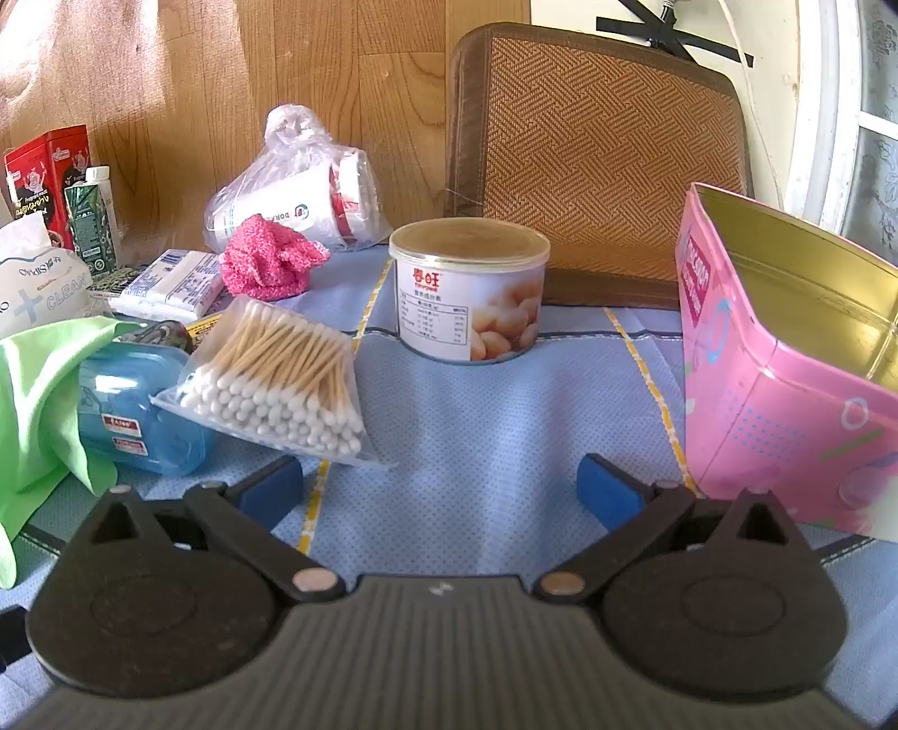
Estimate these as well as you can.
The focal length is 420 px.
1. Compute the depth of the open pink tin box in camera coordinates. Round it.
about 4 inches
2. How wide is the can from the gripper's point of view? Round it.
about 3 inches
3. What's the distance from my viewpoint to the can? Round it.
about 7 inches
